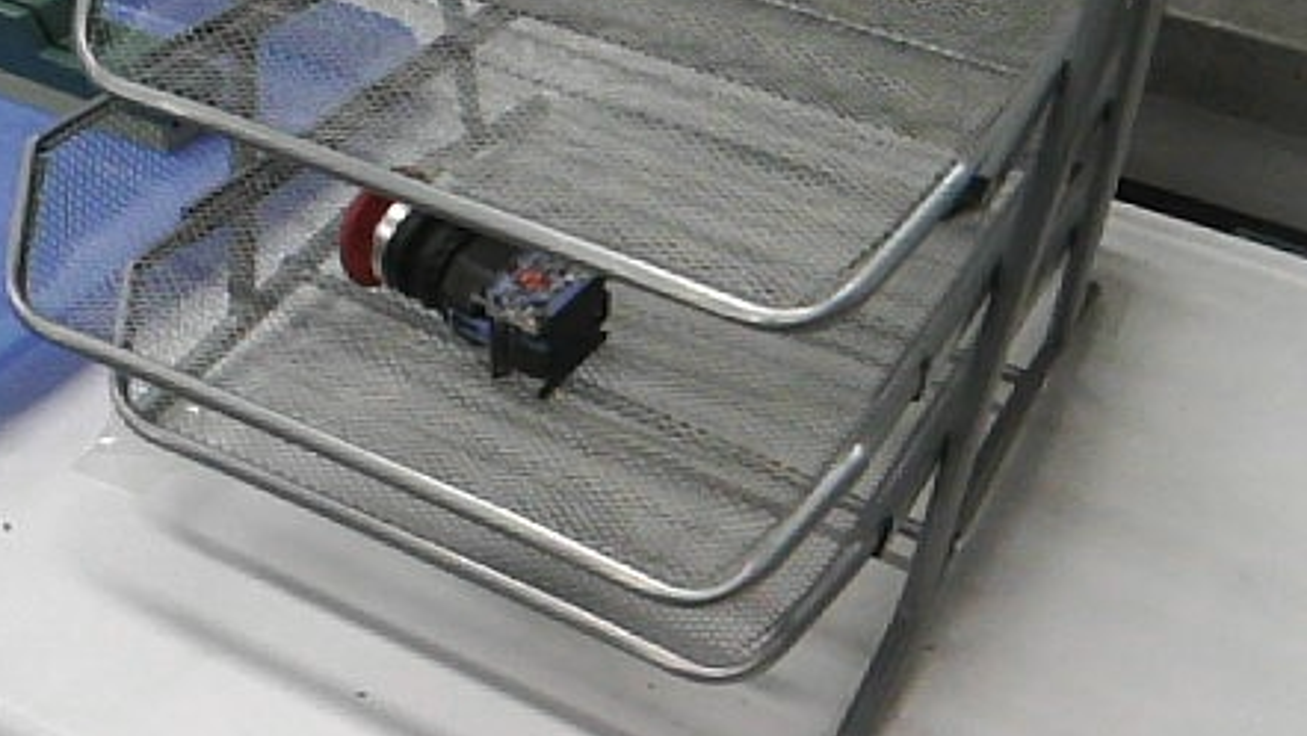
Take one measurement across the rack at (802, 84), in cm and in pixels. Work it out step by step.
Real size ~ 35.7 cm
Opposite edges: (80, 38), (1080, 306)
Size in pixels = sqrt((1080 - 80)**2 + (306 - 38)**2) = 1035 px
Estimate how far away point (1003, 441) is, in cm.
52.4
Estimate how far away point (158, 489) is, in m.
0.508
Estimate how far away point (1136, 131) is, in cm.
65.4
